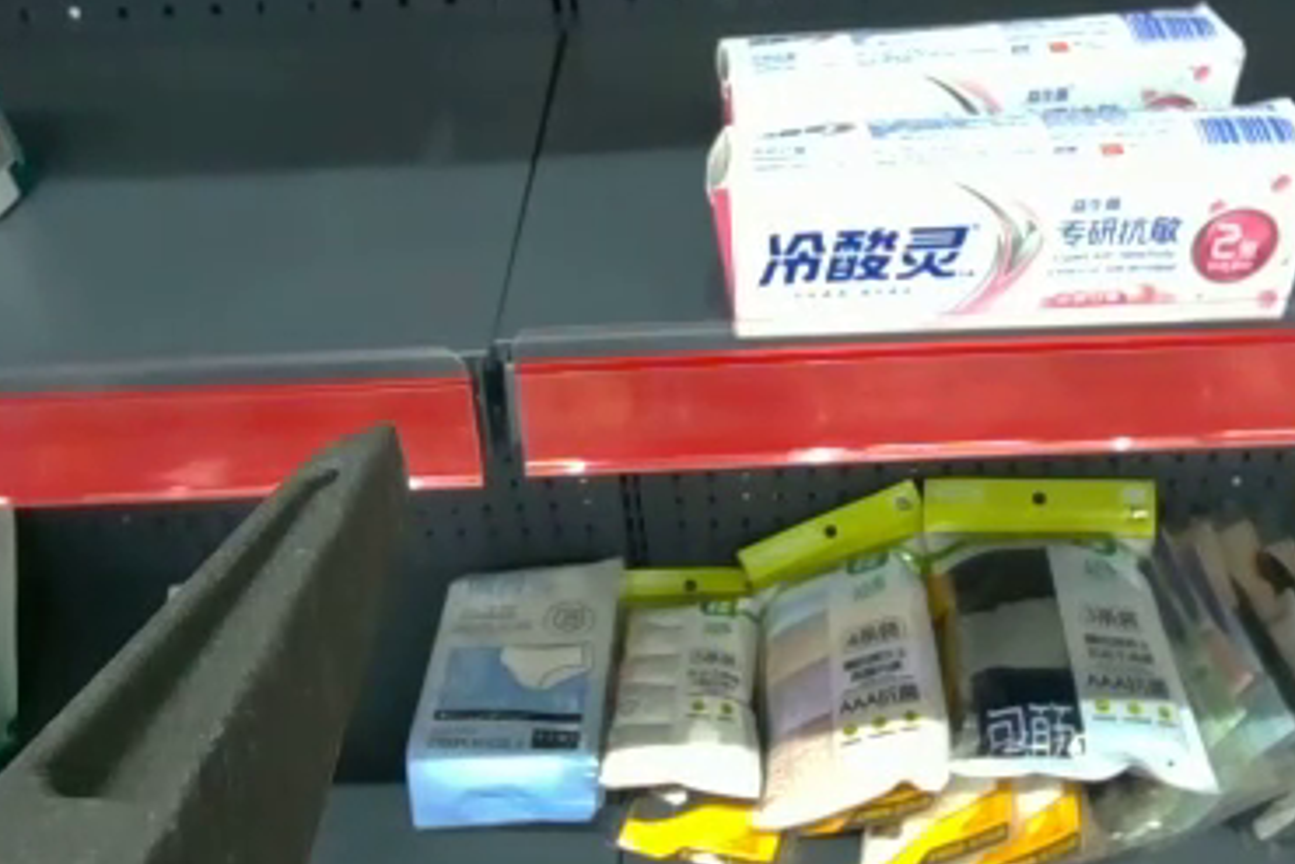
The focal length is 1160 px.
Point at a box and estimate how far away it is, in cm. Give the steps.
Location: (1065, 218)
Opposite edges: (1018, 115), (1025, 322)
Apparent span = √((1025 - 1018)² + (322 - 115)²) = 207 px
Real span ≈ 6.3 cm
Distance = focal length · real span / apparent span = 1160 · 6.3 / 207 = 35.3 cm
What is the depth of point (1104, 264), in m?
0.357
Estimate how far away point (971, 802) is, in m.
0.665
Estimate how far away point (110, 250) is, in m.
0.443
